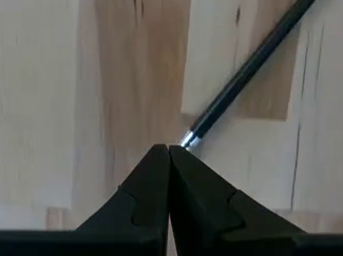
Q: How far are the fingers' ends from the dark-handled brush at <277, 29> in inches? Number only.
A: 3
